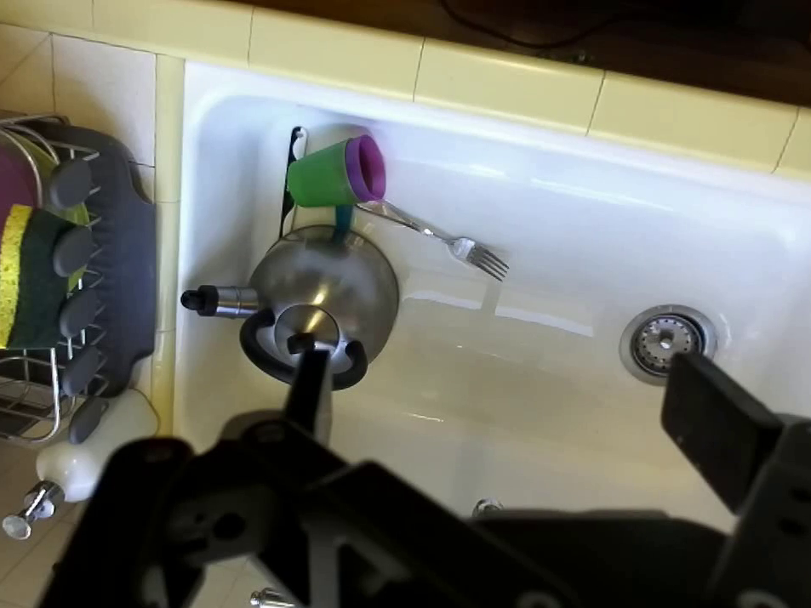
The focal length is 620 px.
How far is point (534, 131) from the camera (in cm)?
55.3
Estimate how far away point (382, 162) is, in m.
0.755
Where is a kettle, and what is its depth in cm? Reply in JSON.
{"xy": [318, 300], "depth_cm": 71.5}
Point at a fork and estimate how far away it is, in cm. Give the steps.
Location: (470, 252)
Edge pixels: (371, 201), (507, 271)
Apparent size = sqrt((507 - 371)**2 + (271 - 201)**2) = 153 px
Physical size ~ 19.2 cm
Distance from the camera = focal length * physical size / apparent size = 620 * 19.2 / 153 = 77.8 cm
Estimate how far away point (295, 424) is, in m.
0.118
